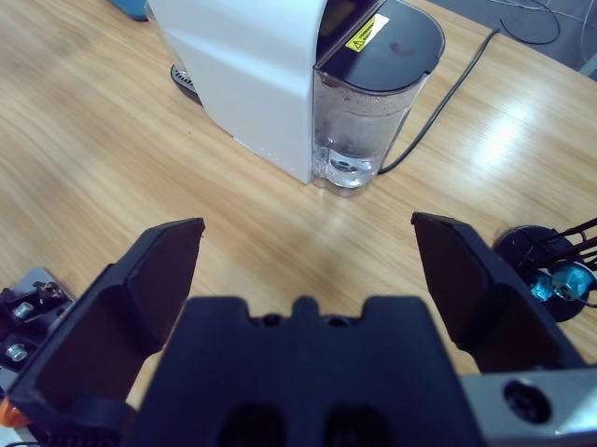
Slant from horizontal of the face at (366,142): 85°
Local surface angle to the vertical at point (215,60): 1°
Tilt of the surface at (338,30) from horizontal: 9°
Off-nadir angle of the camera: 22°
